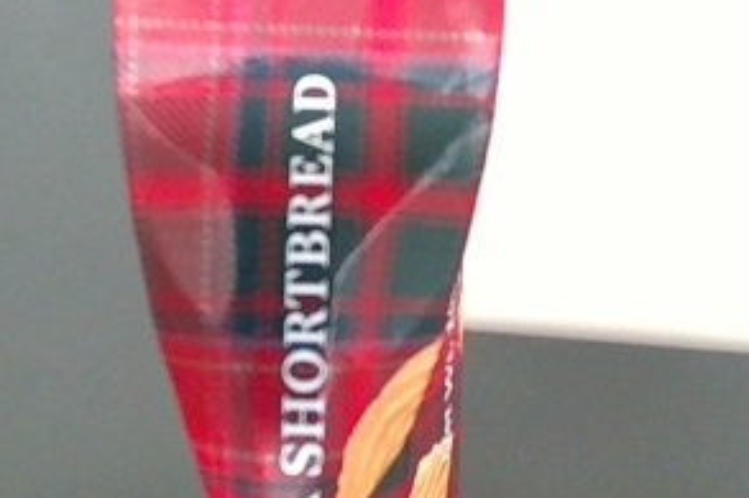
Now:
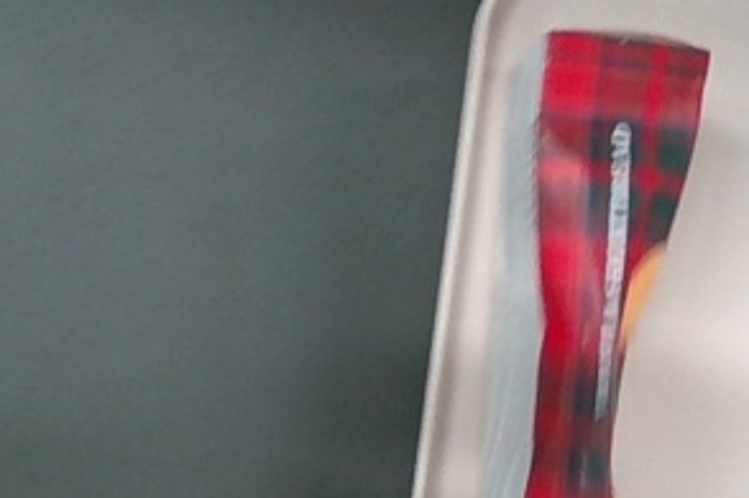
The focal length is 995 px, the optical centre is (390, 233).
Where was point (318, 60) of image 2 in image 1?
out of view
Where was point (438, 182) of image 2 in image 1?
out of view
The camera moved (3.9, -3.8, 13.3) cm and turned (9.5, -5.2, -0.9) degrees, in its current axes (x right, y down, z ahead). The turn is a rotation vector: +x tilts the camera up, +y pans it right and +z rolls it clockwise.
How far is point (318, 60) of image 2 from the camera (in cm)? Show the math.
In image 1: out of view, so can't triangulate
Depth by eye ~ 33.0 cm
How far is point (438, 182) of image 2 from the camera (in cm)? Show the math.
In image 1: out of view, so can't triangulate
Depth by eye ~ 33.4 cm
